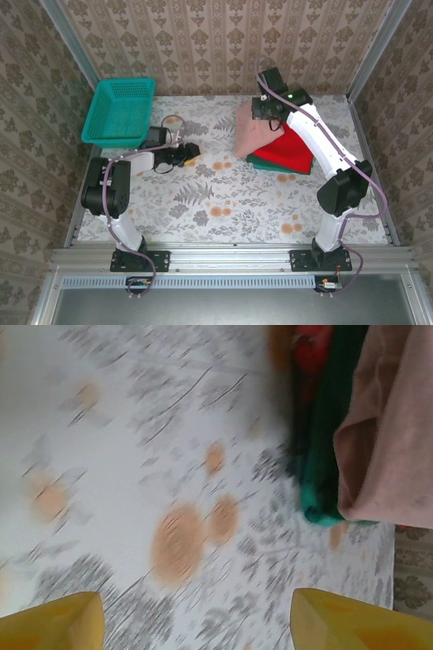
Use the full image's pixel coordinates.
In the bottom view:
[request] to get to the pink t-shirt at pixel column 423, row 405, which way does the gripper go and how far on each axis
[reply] right: 12.1 centimeters, then up: 1.9 centimeters, then forward: 11.9 centimeters
